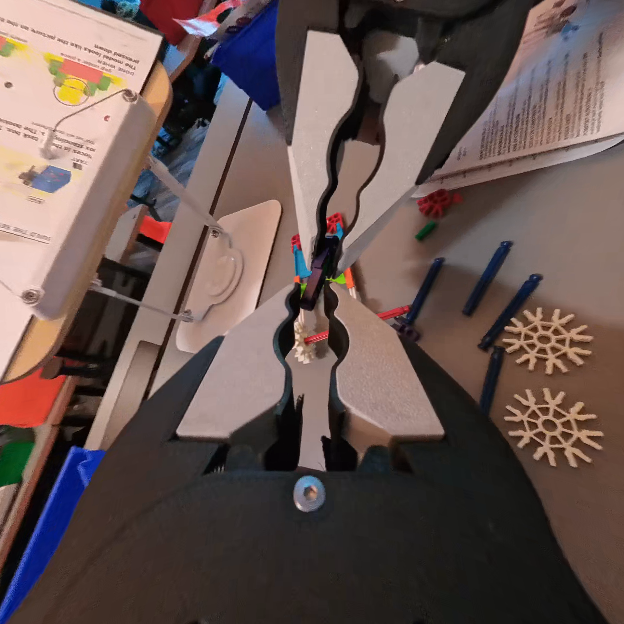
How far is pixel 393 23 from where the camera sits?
0.342 feet

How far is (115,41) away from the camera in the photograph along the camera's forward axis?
0.834ft

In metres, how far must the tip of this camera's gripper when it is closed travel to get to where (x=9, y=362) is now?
0.24

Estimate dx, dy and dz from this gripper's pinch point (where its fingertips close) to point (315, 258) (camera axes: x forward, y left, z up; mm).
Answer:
(-4, -2, 15)

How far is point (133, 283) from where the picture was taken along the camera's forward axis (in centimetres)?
128.7

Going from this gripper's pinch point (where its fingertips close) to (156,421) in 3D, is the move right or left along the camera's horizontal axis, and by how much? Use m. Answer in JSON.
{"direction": "left", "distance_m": 0.039}

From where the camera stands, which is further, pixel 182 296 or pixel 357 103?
pixel 182 296

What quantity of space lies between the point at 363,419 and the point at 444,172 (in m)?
0.22

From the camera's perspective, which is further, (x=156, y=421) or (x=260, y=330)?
(x=260, y=330)

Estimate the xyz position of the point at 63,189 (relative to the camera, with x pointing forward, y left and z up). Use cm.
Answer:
(22.9, 21.7, 10.7)

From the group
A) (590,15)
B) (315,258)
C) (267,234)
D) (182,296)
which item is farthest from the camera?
(182,296)

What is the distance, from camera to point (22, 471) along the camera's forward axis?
1.27 meters

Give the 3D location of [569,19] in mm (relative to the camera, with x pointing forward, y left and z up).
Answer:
(179, -176, 201)

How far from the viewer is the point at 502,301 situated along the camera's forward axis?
17.1 centimetres

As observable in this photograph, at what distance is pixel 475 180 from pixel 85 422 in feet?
7.22

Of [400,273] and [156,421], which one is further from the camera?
[400,273]

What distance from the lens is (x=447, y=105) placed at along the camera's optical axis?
105 mm

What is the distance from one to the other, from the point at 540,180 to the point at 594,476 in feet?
0.59

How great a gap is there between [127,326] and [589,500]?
1.50 m

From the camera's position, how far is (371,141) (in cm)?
16.2

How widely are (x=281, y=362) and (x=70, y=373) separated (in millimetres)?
1529

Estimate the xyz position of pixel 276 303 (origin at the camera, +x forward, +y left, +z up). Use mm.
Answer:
(114, 16, 4)

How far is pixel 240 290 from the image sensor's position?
345mm

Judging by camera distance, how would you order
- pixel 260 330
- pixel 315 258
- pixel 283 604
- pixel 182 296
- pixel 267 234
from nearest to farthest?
pixel 283 604 < pixel 260 330 < pixel 315 258 < pixel 267 234 < pixel 182 296

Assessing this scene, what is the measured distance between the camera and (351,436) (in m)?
0.07

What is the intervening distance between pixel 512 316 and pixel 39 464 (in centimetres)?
187.2

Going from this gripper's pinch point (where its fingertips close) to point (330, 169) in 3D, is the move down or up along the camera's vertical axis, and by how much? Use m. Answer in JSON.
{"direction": "up", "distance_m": 0.052}
